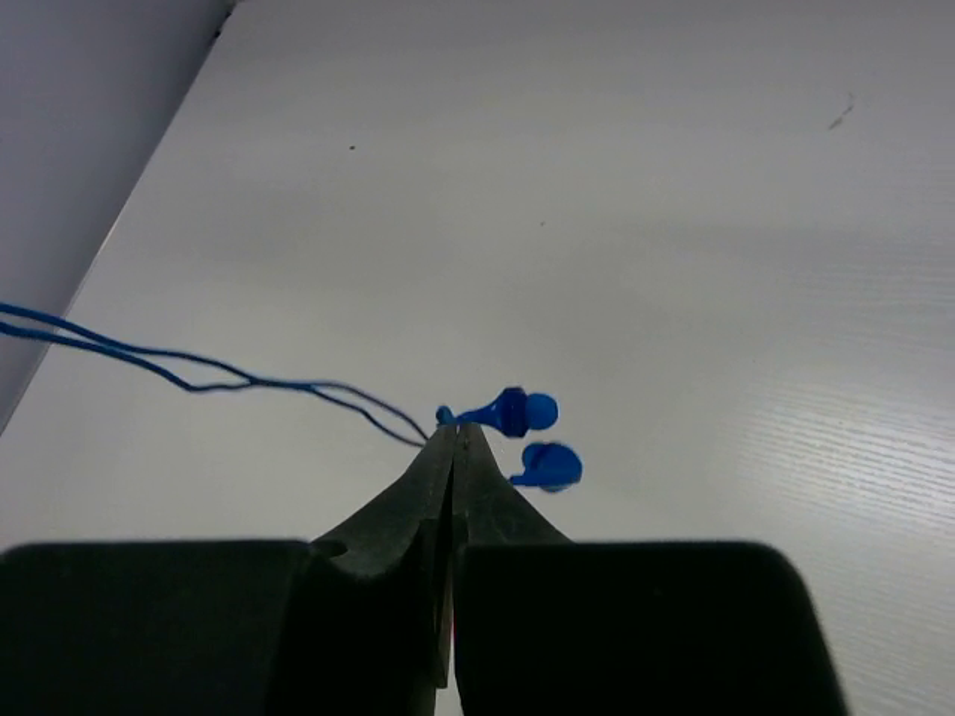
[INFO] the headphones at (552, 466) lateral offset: Right: 4.6 centimeters
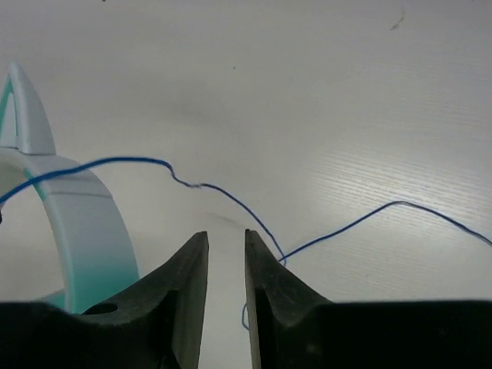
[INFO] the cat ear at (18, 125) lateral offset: Left: 8.9 centimeters
